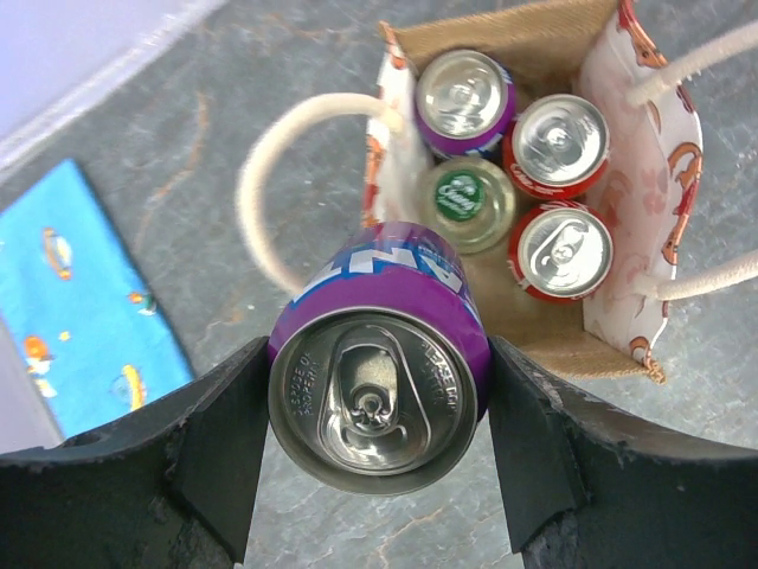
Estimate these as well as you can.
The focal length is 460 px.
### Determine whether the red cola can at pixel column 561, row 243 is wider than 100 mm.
no

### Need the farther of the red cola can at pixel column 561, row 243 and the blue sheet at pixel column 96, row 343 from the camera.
blue sheet

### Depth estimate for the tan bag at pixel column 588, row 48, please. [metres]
0.27

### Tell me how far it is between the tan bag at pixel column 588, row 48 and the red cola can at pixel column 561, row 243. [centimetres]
12

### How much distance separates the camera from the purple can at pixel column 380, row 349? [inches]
4

